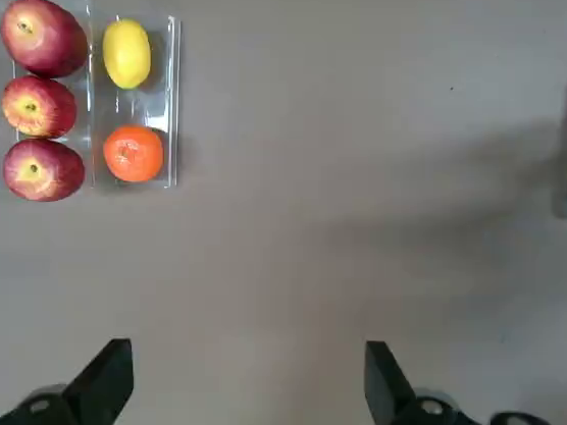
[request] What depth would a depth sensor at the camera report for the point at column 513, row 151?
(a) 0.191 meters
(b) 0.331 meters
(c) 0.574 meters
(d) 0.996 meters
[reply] c
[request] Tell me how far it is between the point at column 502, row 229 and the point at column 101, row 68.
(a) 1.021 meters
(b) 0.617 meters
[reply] b
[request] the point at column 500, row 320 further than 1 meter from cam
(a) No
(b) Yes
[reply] a
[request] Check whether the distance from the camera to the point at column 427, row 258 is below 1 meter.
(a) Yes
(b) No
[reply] a
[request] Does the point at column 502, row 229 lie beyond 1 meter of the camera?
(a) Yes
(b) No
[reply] b
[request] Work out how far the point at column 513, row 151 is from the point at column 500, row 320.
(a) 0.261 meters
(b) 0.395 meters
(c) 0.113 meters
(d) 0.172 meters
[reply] a
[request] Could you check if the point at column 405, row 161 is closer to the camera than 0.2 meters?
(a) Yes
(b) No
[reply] b
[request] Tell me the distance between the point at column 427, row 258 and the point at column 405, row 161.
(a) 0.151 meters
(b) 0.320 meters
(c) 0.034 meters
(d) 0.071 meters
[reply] a
